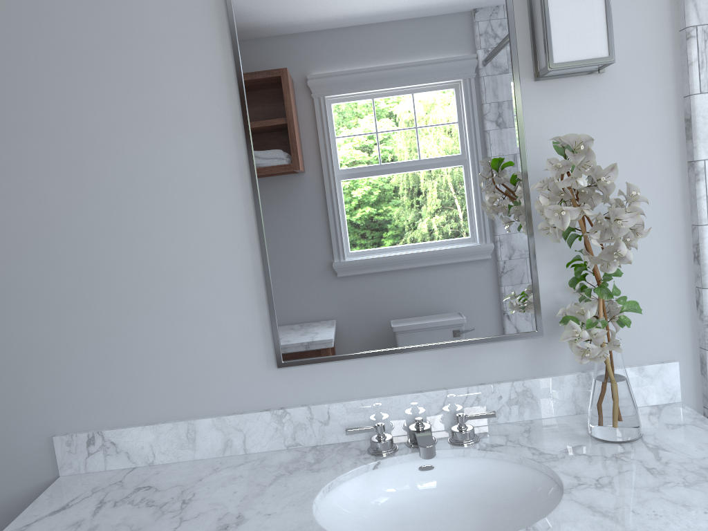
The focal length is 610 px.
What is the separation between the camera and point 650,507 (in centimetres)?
114

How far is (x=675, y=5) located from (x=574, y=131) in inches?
15.3

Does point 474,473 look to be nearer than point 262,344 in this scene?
Yes

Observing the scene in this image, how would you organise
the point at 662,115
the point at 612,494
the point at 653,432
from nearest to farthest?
the point at 612,494, the point at 653,432, the point at 662,115

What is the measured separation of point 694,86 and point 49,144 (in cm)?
161

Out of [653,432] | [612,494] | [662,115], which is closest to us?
[612,494]

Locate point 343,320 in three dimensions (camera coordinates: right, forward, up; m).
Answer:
(-0.03, 1.58, -0.14)

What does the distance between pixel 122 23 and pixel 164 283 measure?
0.66 m

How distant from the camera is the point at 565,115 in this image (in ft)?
5.09

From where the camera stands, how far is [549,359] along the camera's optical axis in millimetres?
1618

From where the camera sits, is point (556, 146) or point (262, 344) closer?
point (556, 146)

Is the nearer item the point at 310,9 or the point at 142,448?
the point at 310,9

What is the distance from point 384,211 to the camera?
1.55 meters

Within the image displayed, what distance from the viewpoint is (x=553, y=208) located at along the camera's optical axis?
1247 mm

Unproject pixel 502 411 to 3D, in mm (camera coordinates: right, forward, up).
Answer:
(392, 1612, -383)

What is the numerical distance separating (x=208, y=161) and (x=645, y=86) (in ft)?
3.67

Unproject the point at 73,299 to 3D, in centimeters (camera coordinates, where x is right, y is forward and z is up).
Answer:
(-73, 160, -9)

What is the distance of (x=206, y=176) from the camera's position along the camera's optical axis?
1.56 meters

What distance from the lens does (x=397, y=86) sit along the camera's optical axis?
4.97 feet

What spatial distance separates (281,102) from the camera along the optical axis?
1.52 meters

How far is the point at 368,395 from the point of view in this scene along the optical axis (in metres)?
1.63

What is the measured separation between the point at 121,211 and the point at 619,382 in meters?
1.29

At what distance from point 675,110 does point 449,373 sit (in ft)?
2.89
